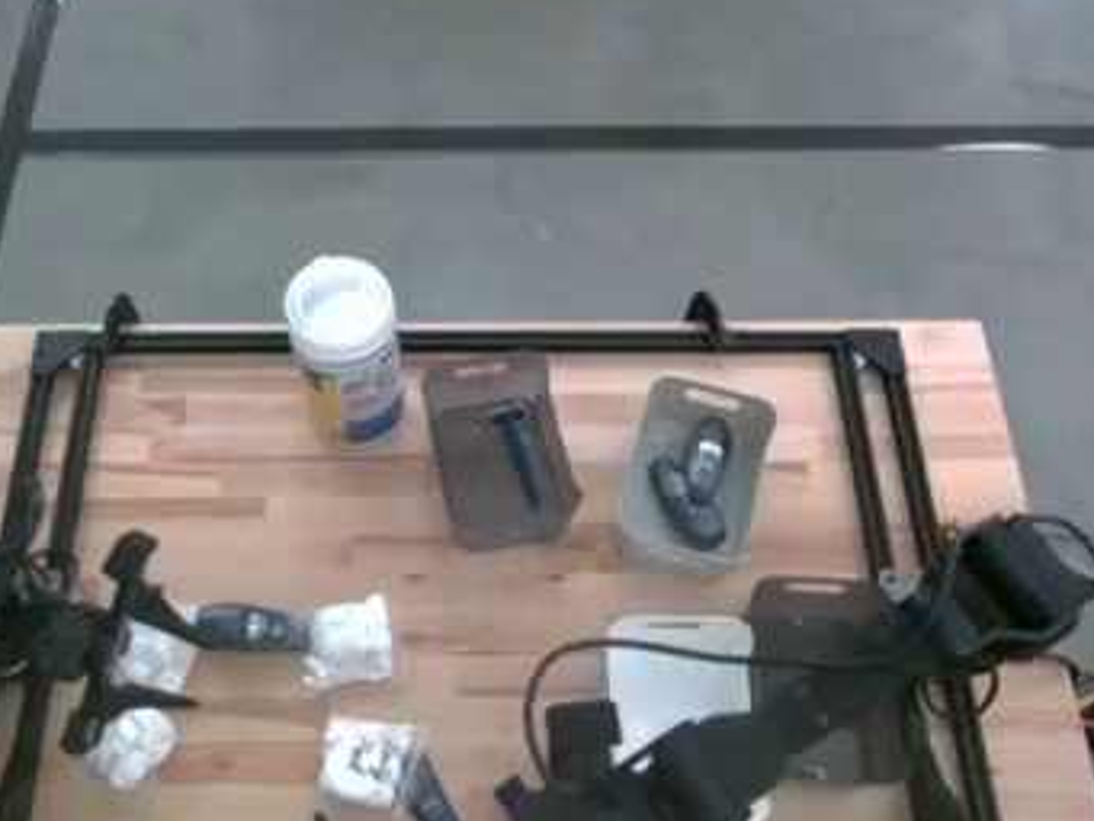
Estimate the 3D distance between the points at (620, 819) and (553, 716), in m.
0.155
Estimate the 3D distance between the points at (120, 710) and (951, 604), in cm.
63.6
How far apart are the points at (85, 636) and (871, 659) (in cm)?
57.0
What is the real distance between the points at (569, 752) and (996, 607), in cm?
34.6
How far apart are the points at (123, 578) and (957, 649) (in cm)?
61.9
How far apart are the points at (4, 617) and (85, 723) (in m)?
0.111
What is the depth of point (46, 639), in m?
0.840
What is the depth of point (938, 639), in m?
0.632
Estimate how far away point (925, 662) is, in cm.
63.5
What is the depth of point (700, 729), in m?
0.682
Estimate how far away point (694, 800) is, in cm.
67.4
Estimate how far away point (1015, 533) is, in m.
0.670
